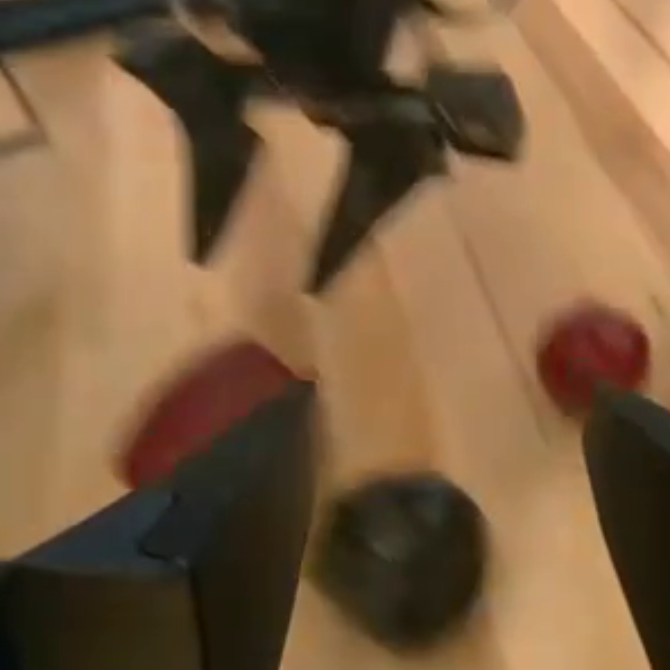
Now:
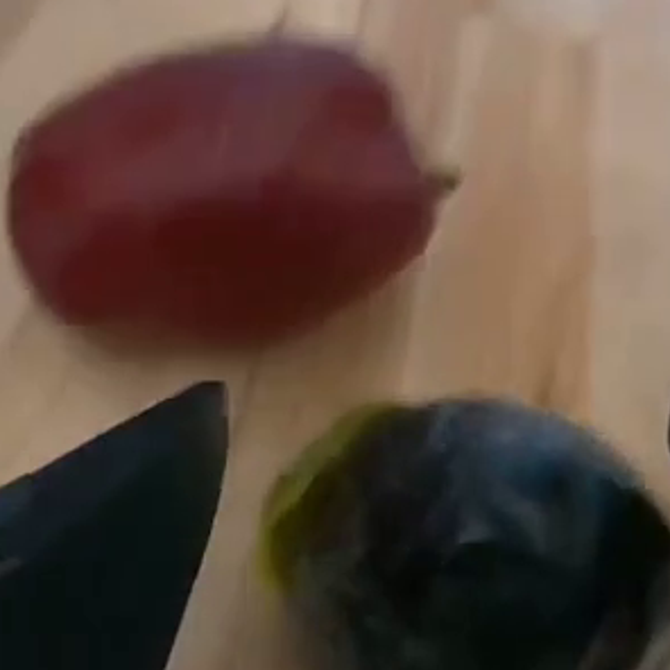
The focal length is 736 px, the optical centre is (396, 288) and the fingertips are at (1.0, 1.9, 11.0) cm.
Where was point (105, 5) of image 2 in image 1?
[96, 357]
